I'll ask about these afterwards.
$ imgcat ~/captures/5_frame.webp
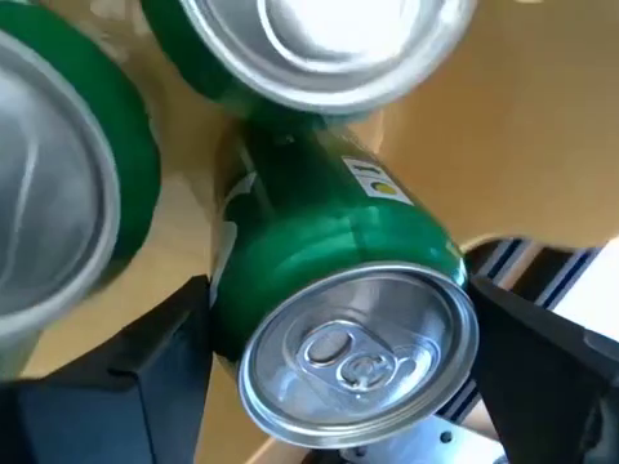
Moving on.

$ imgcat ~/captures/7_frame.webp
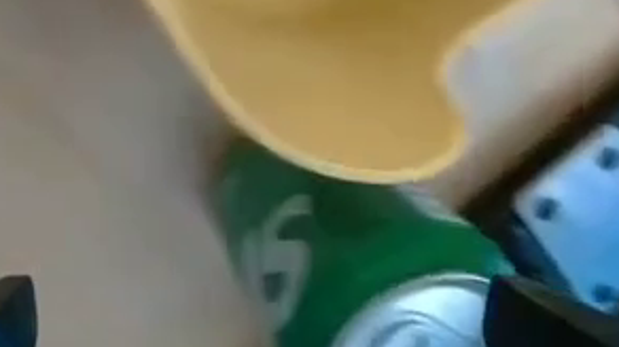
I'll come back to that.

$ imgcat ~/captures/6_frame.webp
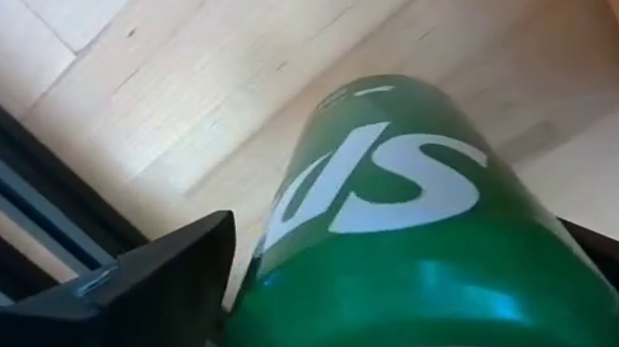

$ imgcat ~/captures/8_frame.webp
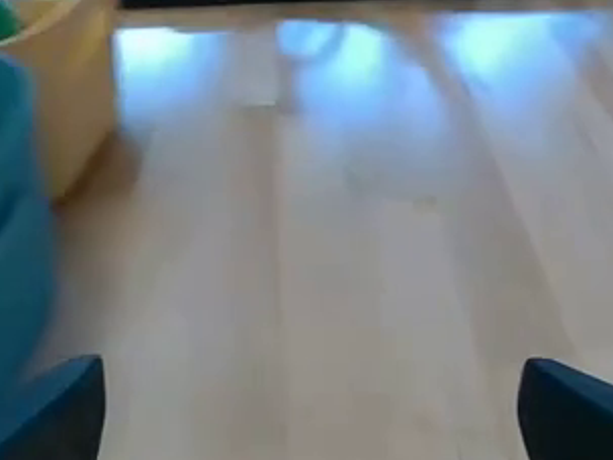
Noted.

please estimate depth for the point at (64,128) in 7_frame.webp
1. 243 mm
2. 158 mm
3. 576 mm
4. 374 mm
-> 1
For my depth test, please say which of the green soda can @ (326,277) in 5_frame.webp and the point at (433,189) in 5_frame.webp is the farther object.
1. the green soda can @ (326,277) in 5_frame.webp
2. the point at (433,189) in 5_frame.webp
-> 2
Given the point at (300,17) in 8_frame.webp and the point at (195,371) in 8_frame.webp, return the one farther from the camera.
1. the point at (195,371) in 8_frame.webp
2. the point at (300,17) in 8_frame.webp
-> 2
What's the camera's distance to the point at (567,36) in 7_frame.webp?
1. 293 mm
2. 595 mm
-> 1
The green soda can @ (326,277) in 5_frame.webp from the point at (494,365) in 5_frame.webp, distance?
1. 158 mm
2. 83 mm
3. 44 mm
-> 3
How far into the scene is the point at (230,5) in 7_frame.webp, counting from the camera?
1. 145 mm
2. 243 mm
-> 2
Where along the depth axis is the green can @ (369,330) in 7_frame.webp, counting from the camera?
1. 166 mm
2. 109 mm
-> 1
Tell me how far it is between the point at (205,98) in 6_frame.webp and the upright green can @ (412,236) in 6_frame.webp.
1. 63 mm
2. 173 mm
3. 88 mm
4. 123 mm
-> 4
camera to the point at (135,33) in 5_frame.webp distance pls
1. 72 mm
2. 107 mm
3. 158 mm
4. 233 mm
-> 3
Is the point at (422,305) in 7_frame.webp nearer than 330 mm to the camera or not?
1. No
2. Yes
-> 2
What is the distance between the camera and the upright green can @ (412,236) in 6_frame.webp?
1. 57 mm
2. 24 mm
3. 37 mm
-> 1
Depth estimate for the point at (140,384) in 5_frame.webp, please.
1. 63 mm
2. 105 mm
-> 1
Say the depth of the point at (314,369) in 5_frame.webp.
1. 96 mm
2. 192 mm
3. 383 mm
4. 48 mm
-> 1
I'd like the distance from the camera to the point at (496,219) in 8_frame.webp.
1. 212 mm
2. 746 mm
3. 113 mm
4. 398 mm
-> 4
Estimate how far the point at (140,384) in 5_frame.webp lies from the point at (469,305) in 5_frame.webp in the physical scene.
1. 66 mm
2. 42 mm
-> 1
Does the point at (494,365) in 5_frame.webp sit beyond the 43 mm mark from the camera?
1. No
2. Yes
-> 2
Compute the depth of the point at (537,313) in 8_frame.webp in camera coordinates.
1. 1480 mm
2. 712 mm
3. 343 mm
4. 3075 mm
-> 3
